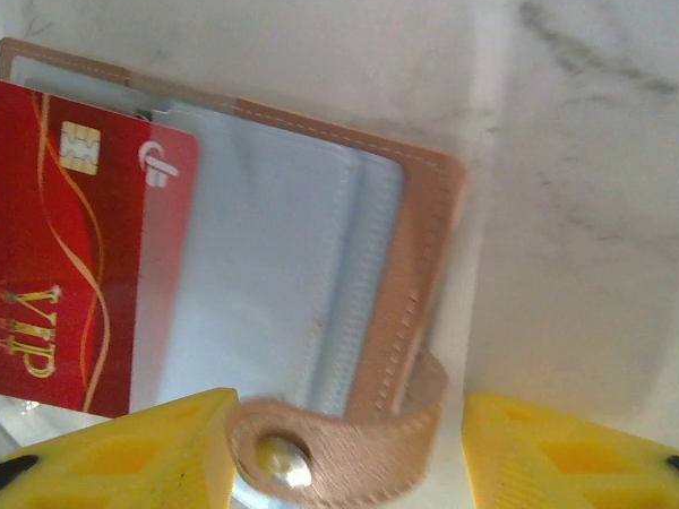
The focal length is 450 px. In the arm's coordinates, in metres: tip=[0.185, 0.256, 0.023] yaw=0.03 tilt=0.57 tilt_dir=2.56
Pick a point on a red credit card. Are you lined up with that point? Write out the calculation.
Red credit card: pixel (74, 169)
Going straight down, the gripper lands at: (352, 413)
Error right in the picture ≈ -0.066 m
Error up in the picture ≈ 0.052 m
Picture right, in the arm's axes = (cos(yaw), sin(yaw)) = (cos(0.03), sin(0.03)) = (1.000, 0.030)
Picture up, in the arm's axes = (-sin(yaw), cos(yaw)) = (-0.030, 1.000)
Move = error right × picture right + error up × picture up = -0.066 × (1.000, 0.030) + 0.052 × (-0.030, 1.000) = (-0.068, 0.050) m
New position = tip + move = (0.185, 0.256) + (-0.068, 0.050) = (0.117, 0.306) m
Distance to move = √((-0.068)² + 0.050²) = 0.084 m
Lined up (within 0.02 m)? 0.084 ≥ 0.02, so no
